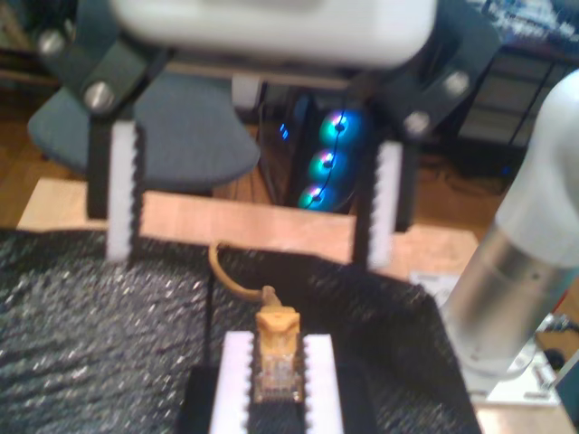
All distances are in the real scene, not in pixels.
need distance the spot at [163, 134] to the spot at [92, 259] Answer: 86.3cm
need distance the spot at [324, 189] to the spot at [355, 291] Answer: 146.5cm
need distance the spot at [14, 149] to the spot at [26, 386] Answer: 185.2cm
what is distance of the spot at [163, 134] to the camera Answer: 132.3cm
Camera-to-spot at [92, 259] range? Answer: 50.5cm
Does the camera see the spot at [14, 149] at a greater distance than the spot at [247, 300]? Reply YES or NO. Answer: YES
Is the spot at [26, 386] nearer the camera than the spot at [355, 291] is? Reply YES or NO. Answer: YES
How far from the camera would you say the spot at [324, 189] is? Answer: 201.5cm
